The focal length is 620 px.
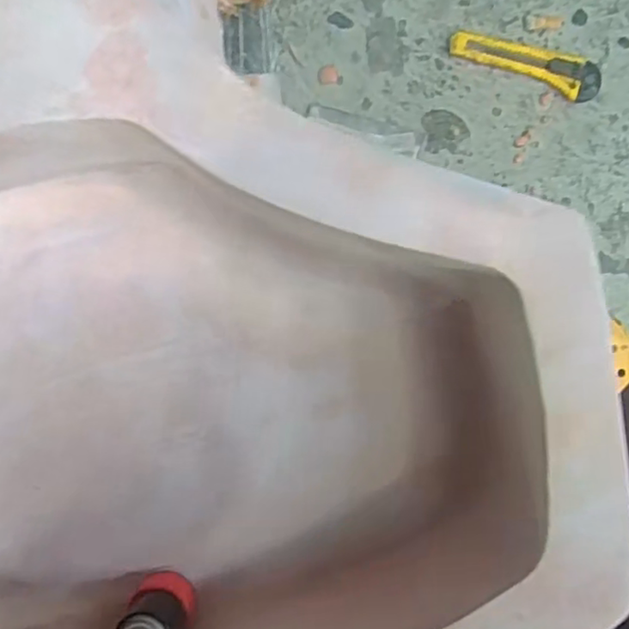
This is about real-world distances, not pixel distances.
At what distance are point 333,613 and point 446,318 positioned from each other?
0.146m

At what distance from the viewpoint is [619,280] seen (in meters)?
0.592

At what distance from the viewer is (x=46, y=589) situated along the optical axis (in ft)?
0.984

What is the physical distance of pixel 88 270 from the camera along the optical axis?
0.294 metres

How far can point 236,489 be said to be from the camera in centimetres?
29.5

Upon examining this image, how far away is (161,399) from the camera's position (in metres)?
0.294

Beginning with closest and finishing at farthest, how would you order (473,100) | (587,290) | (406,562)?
(587,290)
(406,562)
(473,100)

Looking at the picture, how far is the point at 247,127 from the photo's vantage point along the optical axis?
213 millimetres

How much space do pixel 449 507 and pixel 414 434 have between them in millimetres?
35

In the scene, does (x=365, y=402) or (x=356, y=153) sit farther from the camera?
(x=365, y=402)

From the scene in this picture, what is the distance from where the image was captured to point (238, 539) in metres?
0.296

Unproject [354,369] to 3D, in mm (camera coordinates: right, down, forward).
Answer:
(19, 26, 290)

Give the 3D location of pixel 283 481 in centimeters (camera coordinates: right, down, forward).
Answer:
(-1.5, 8.0, 29.3)

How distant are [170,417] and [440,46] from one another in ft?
1.552

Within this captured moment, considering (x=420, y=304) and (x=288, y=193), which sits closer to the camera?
(x=288, y=193)

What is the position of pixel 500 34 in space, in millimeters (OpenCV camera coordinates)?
(179, -269, 593)

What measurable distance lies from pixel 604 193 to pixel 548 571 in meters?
0.480

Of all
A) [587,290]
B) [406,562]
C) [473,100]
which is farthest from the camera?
[473,100]

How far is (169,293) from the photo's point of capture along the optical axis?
293mm

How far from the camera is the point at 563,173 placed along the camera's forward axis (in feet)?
1.952

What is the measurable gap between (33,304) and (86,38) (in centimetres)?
13.5

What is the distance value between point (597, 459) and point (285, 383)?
13.9cm

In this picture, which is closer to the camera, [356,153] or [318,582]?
[356,153]
